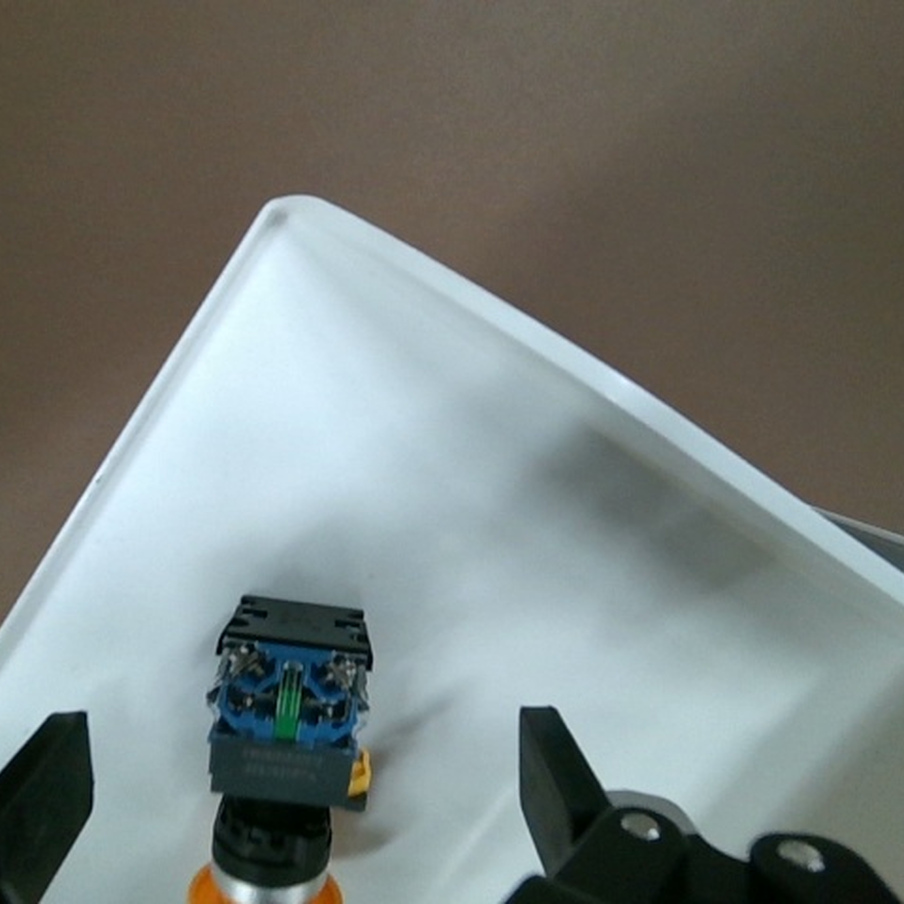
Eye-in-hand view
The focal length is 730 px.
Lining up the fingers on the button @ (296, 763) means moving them 0 cm left and 1 cm down.
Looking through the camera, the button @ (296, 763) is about 16 cm away.
